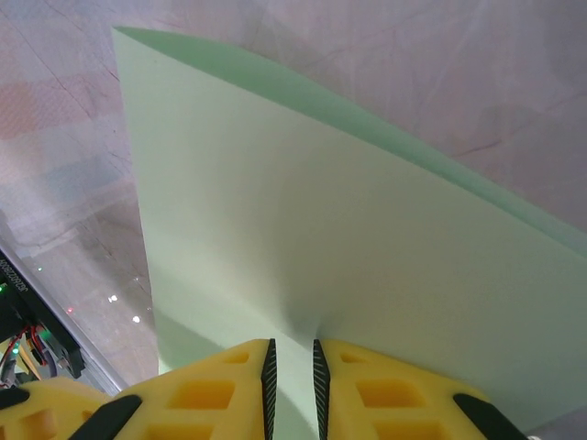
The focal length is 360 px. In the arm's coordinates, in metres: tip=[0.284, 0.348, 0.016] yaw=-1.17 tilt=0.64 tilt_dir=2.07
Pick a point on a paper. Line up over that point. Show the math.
Paper: at (294, 228)
Where the gripper would land: (300, 351)
Offset right in the picture ≈ 0.000 m
Offset up in the picture ≈ 0.039 m
Picture right, in the arm's axes = (cos(yaw), sin(yaw)) = (cos(-1.17), sin(-1.17)) = (0.390, -0.921)
Picture up, in the arm's axes = (-sin(yaw), cos(yaw)) = (0.921, 0.390)
Move = offset right * picture right + offset up * picture up = 0.000 * (0.390, -0.921) + 0.039 * (0.921, 0.390) = (0.036, 0.015) m
Target = tip + move = (0.284, 0.348) + (0.036, 0.015) = (0.320, 0.363) m
Distance to move = sqrt(0.036^2 + 0.015^2) = 0.039 m
Lined up before moving (within 0.02 m)? 0.039 >= 0.02, so no
